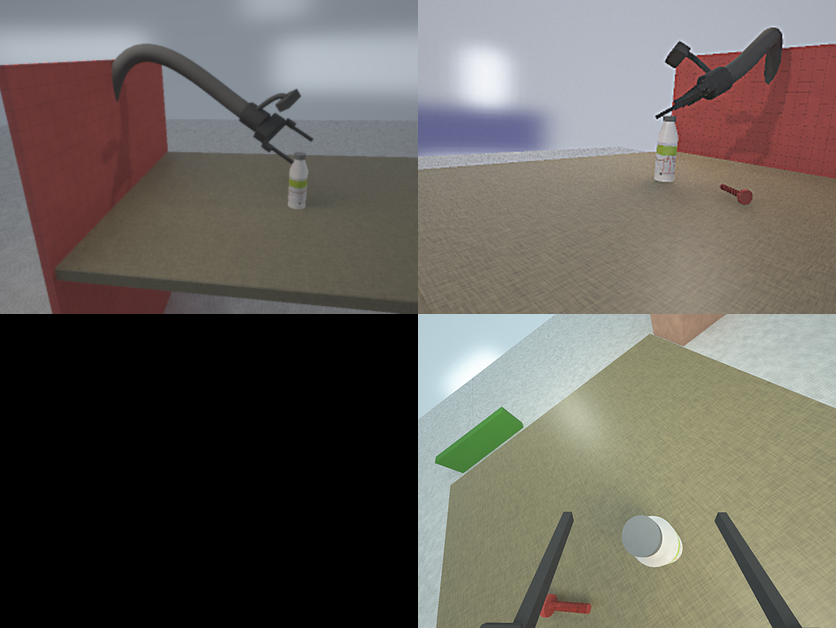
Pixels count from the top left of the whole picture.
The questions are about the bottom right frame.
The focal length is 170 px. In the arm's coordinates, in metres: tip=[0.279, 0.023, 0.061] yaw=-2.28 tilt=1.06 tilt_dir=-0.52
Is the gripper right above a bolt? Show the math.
Bolt: at (562, 606)
Spot straight below the gripper: (647, 519)
Error right in the image ≈ -0.163 m
Error up in the image ≈ -0.094 m
Image right, in the arm's axes = (cos(yaw), sin(yaw)) = (cos(-2.28), sin(-2.28)) = (-0.651, -0.759)
Image up, in the arm's axes = (-sin(yaw), cos(yaw)) = (0.759, -0.651)
Move = error right * image right + error up * image up = -0.163 * (-0.651, -0.759) + (-0.094) * (0.759, -0.651) = (0.035, 0.185) m
New position = tip + move = (0.279, 0.023) + (0.035, 0.185) = (0.314, 0.208) m
Length of the move = sqrt(0.035^2 + 0.185^2) = 0.188 m
Lined up (within 0.02 m)? 0.188 >= 0.02, so no
